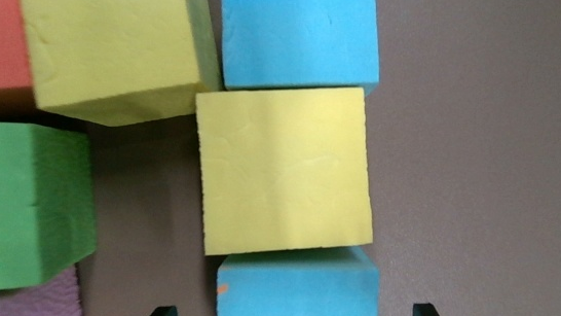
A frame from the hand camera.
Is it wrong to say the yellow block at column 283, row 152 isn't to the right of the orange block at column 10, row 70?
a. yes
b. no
a
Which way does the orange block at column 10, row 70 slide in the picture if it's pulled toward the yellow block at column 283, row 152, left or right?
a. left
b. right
b
